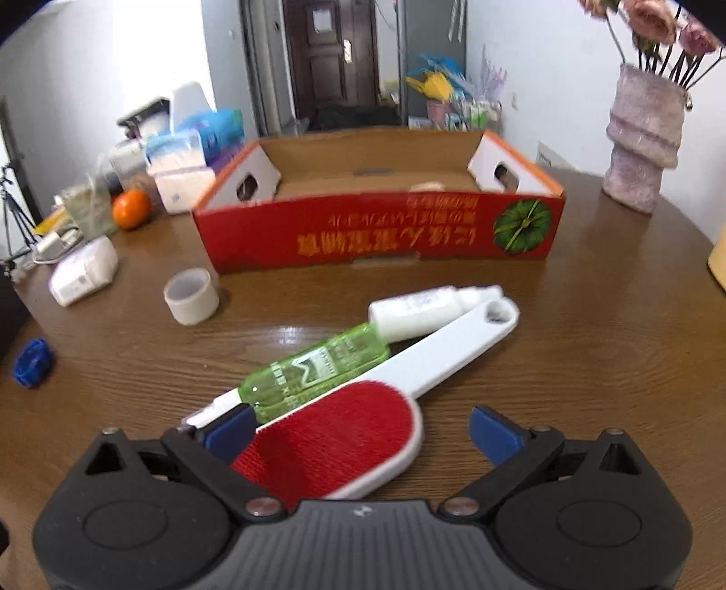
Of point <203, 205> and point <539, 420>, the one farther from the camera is point <203, 205>.
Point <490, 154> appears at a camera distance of 0.38 m.
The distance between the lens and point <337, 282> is 0.28 m.
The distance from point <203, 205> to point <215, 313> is 0.10 m.
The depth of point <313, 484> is 0.14 m.
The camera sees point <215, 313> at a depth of 0.26 m.
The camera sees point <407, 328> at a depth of 0.21 m.
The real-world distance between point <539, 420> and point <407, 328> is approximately 0.10 m.
